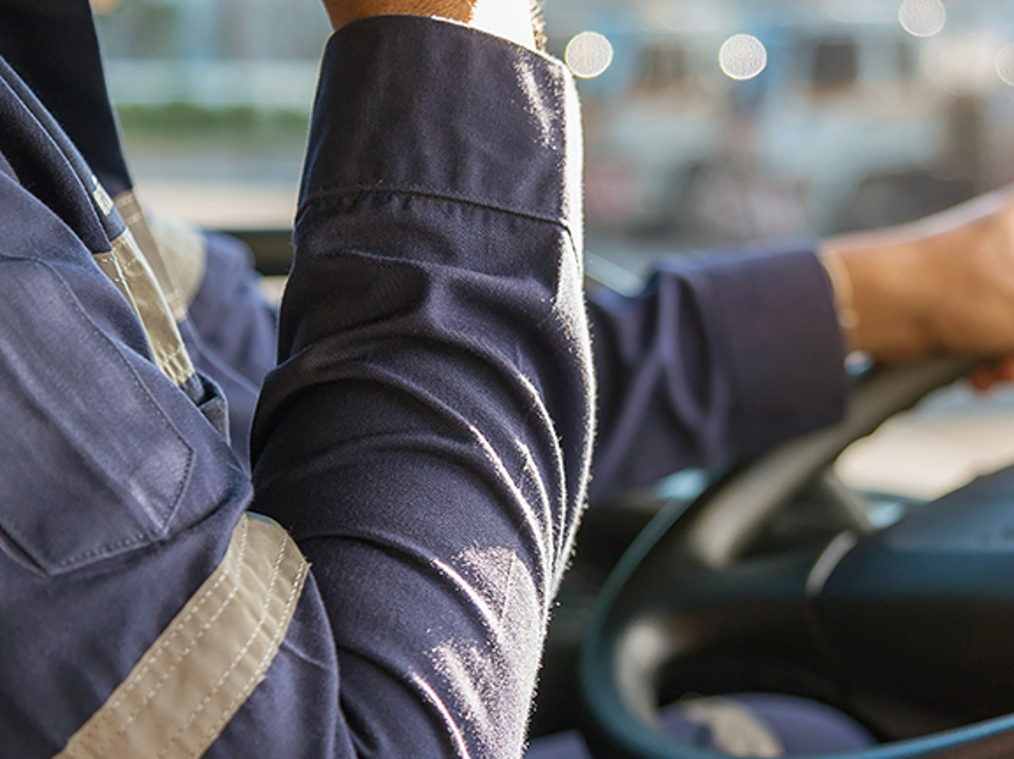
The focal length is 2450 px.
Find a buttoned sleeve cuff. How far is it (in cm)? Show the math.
Pixel: (431, 143)
Edges: (318, 93), (579, 143)
Apparent size = √((579 - 318)² + (143 - 93)²) = 266 px
Physical size ≈ 11.0 cm
Depth = focal length · physical size / apparent size = 2450 · 11.0 / 266 = 101.3 cm
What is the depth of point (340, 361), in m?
0.995
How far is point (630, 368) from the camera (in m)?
1.476
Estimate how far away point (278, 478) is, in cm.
99.2
